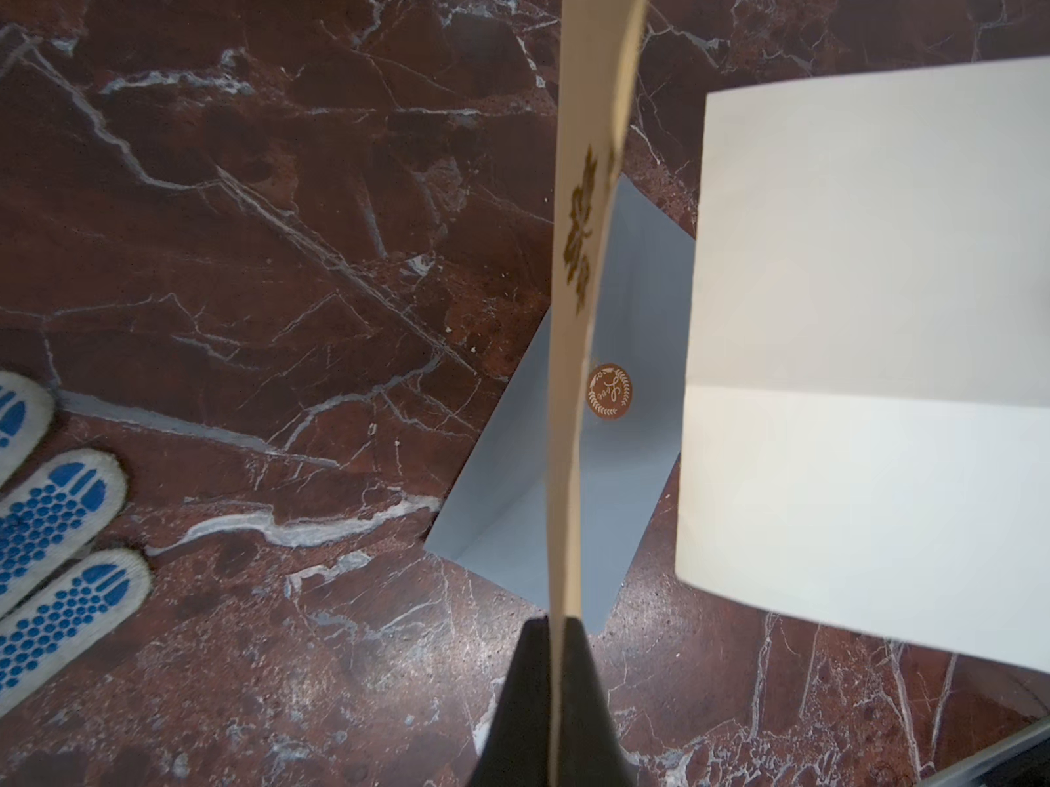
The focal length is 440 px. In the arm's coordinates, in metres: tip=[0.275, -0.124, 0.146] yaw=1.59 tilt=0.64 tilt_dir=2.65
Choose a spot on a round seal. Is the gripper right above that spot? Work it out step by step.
Round seal: pixel (611, 391)
Where the gripper would land: (461, 520)
Offset right in the picture: about 0.082 m
Offset up in the picture: about 0.062 m
Picture right, in the arm's axes = (cos(yaw), sin(yaw)) = (cos(1.59), sin(1.59)) = (-0.019, 1.000)
Picture up, in the arm's axes = (-sin(yaw), cos(yaw)) = (-1.000, -0.019)
Move = offset right * picture right + offset up * picture up = 0.082 * (-0.019, 1.000) + 0.062 * (-1.000, -0.019) = (-0.064, 0.081) m
Goal = tip + move = (0.275, -0.124) + (-0.064, 0.081) = (0.211, -0.043) m
Length of the move = sqrt((-0.064)^2 + 0.081^2) = 0.103 m
Lined up (within 0.02 m)? 0.103 >= 0.02, so no
